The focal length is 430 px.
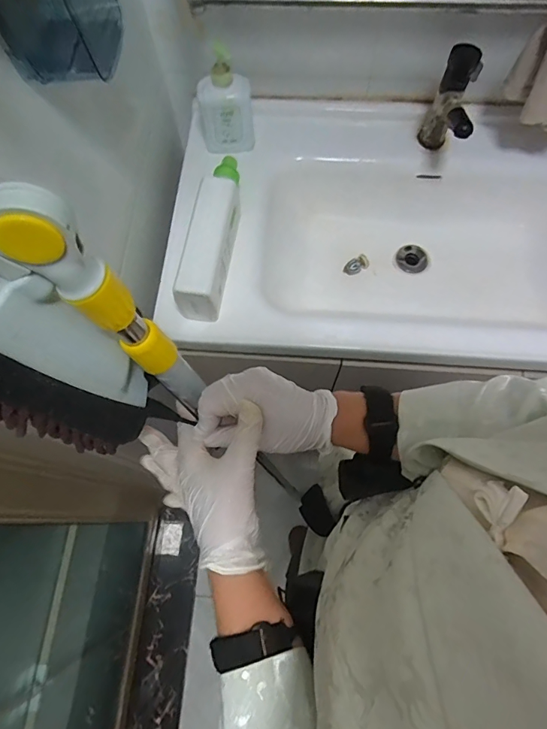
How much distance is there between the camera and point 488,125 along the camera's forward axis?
811 millimetres

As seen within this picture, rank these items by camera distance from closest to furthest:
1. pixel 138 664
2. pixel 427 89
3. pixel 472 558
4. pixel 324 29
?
pixel 472 558, pixel 324 29, pixel 427 89, pixel 138 664

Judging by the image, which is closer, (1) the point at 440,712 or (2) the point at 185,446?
(1) the point at 440,712

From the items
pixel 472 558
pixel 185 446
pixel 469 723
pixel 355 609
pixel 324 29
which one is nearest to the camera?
pixel 469 723

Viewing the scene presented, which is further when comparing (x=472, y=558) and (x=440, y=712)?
(x=472, y=558)

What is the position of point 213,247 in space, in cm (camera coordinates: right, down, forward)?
(-8.8, -17.2, 63.0)

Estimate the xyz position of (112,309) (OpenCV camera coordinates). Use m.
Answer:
(-0.104, -0.035, 0.276)

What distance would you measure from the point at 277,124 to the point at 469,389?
2.134 ft

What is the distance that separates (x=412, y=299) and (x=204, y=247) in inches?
18.29

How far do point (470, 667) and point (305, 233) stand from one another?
786 mm

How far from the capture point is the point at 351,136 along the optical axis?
2.641 ft

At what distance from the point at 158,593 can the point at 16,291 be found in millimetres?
1281

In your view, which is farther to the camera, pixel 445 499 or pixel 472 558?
pixel 445 499

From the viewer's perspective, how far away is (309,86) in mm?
812

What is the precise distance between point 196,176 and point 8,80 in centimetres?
41.8

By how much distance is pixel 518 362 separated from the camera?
2.121ft

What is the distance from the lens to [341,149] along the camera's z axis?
81.1 cm

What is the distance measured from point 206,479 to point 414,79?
0.813 m

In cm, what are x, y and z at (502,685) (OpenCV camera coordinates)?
(8.6, 12.1, 16.2)

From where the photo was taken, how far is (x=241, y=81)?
0.706 meters

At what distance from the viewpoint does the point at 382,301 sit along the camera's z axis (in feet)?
2.891

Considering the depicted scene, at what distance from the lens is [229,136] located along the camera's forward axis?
0.771 metres

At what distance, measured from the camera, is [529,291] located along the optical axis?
84.1cm
